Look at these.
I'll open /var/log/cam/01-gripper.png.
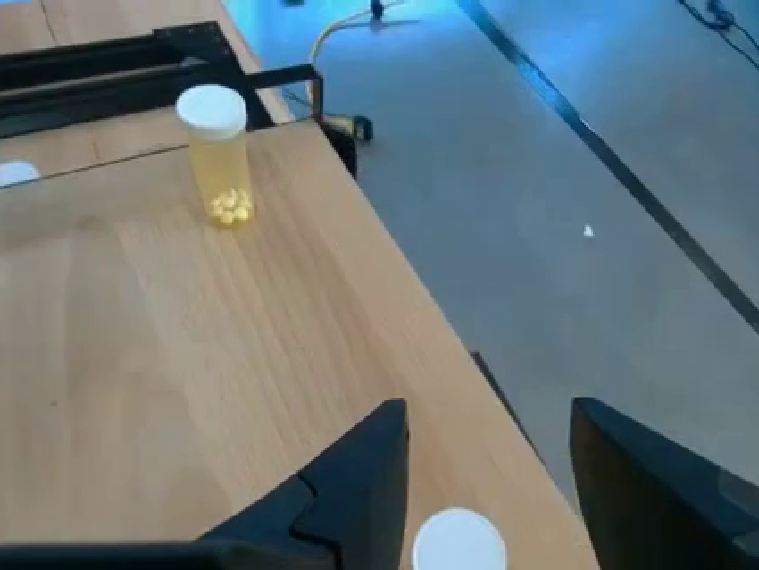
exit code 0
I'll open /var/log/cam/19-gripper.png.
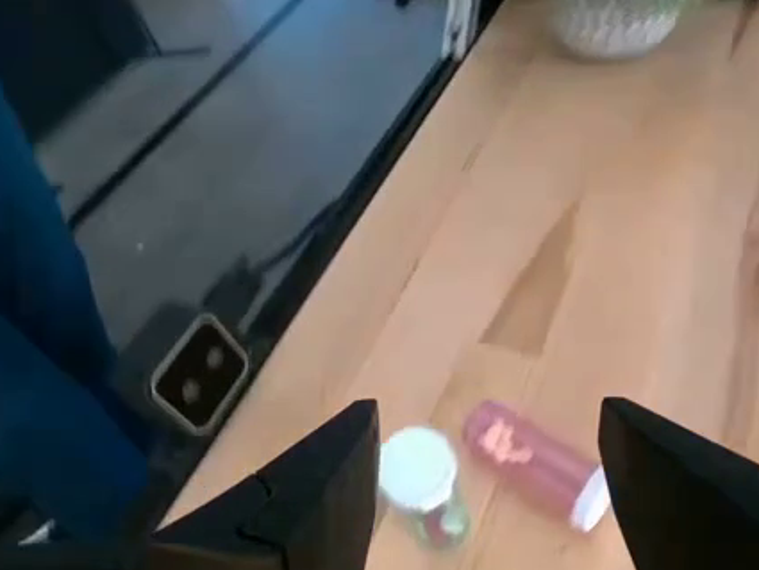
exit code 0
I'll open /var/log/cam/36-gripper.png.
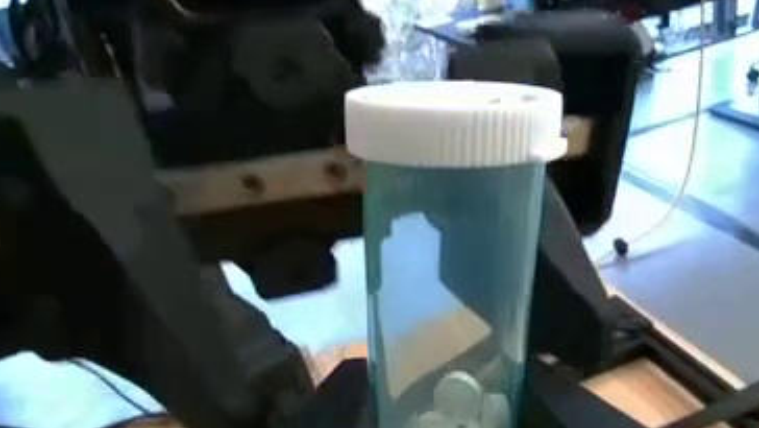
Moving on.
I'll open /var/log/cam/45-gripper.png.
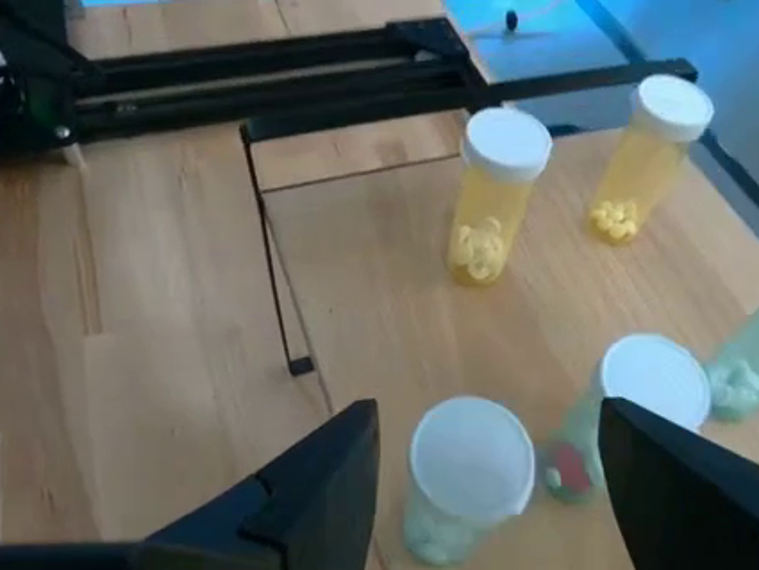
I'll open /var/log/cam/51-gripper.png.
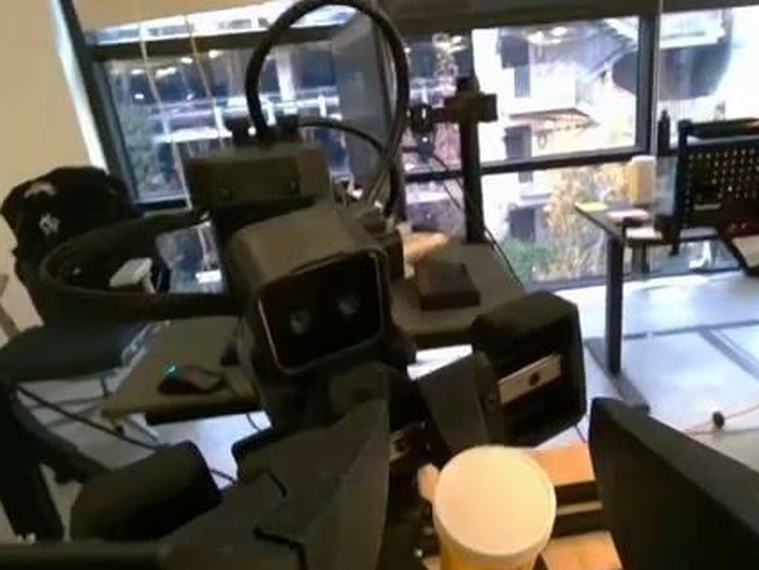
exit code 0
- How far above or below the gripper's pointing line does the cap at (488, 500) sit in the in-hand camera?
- Down by 2.5 centimeters
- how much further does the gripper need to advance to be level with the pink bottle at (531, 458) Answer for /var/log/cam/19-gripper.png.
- ~11.0 centimeters
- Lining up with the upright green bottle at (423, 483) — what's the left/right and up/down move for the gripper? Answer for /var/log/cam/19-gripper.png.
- Left by 1.7 centimeters; down by 5.8 centimeters
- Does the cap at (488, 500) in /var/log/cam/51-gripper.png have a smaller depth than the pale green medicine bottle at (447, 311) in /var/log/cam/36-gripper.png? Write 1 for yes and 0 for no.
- 0
